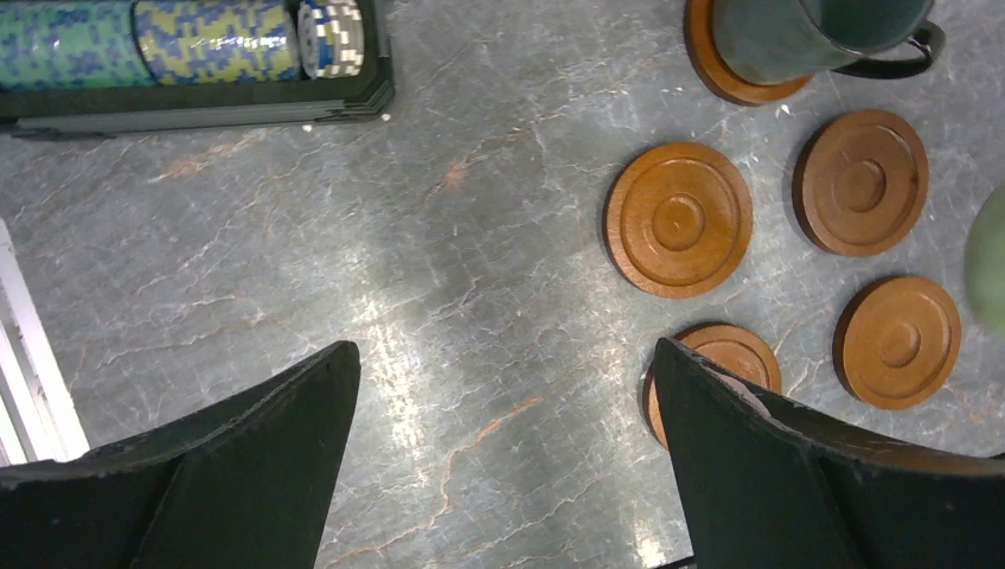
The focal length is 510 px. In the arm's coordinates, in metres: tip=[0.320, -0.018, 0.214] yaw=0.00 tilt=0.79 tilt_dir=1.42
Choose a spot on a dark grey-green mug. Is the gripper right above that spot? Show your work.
Dark grey-green mug: at (783, 38)
Spot straight below the gripper: (463, 284)
Error right in the image ≈ 0.180 m
Error up in the image ≈ 0.143 m
Image right, in the arm's axes = (cos(yaw), sin(yaw)) = (cos(0.00), sin(0.00)) = (1.000, 0.000)
Image up, in the arm's axes = (-sin(yaw), cos(yaw)) = (0.000, 1.000)
Move = error right × image right + error up × image up = 0.180 × (1.000, 0.000) + 0.143 × (0.000, 1.000) = (0.180, 0.143) m
Target = tip + move = (0.320, -0.018) + (0.180, 0.143) = (0.500, 0.125) m
Distance to move = √(0.180² + 0.143²) = 0.230 m
Lined up (within 0.02 m)? 0.230 ≥ 0.02, so no
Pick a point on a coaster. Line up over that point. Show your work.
Coaster: at (859, 178)
Spot straight below the gripper: (463, 284)
Error right in the image ≈ 0.299 m
Error up in the image ≈ 0.073 m
Image right, in the arm's axes = (cos(yaw), sin(yaw)) = (cos(0.00), sin(0.00)) = (1.000, 0.000)
Image up, in the arm's axes = (-sin(yaw), cos(yaw)) = (0.000, 1.000)
Move = error right × image right + error up × image up = 0.299 × (1.000, 0.000) + 0.073 × (0.000, 1.000) = (0.299, 0.073) m
Target = tip + move = (0.320, -0.018) + (0.299, 0.073) = (0.619, 0.055) m
Distance to move = √(0.299² + 0.073²) = 0.308 m
Lined up to begin with (within 0.02 m)? 0.308 ≥ 0.02, so no
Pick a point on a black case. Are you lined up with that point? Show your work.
Black case: at (95, 113)
Spot straight below the gripper: (463, 284)
Error right in the image ≈ -0.187 m
Error up in the image ≈ 0.096 m
Image right, in the arm's axes = (cos(yaw), sin(yaw)) = (cos(0.00), sin(0.00)) = (1.000, 0.000)
Image up, in the arm's axes = (-sin(yaw), cos(yaw)) = (0.000, 1.000)
Move = error right × image right + error up × image up = -0.187 × (1.000, 0.000) + 0.096 × (0.000, 1.000) = (-0.187, 0.096) m
Target = tip + move = (0.320, -0.018) + (-0.187, 0.096) = (0.133, 0.078) m
Distance to move = √((-0.187)² + 0.096²) = 0.210 m
Lined up (within 0.02 m)? 0.210 ≥ 0.02, so no
